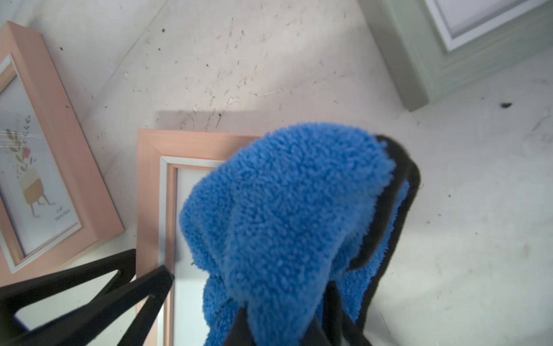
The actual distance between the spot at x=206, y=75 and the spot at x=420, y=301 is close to 20.0 centimeters.
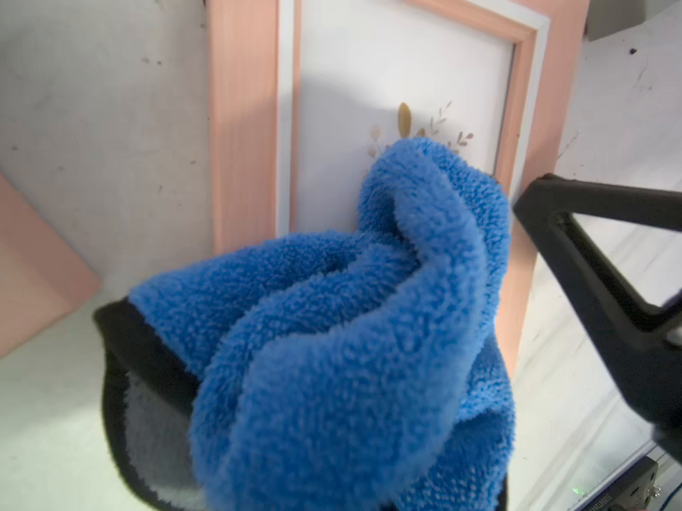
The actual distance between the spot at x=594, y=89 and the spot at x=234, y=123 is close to 18.9 centimeters.
